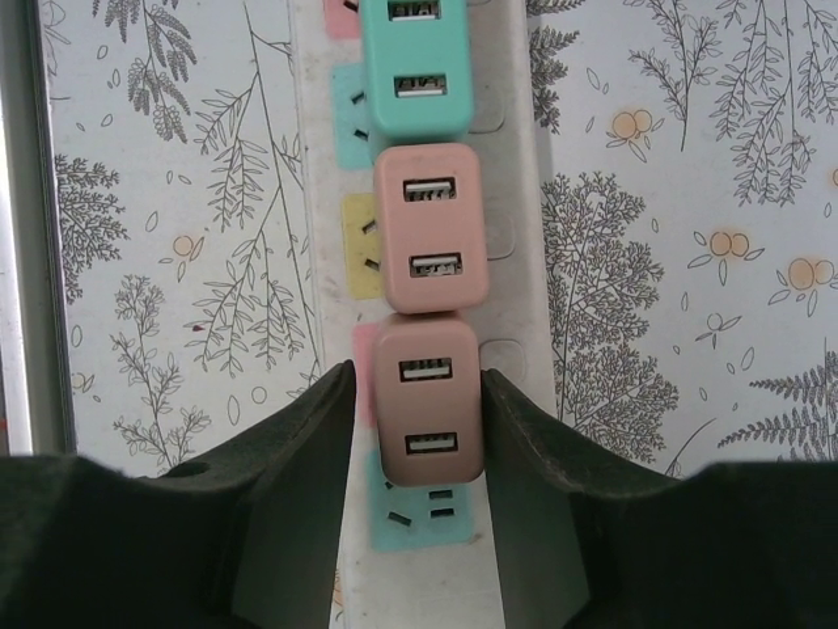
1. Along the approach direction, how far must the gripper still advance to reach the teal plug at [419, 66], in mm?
Something like 41 mm.
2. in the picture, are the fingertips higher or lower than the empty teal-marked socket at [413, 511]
The fingertips are higher in the picture.
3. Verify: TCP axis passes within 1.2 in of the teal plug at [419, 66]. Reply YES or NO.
NO.
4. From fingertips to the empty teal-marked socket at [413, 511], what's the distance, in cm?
5.1 cm.
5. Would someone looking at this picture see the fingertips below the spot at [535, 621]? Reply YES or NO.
NO.
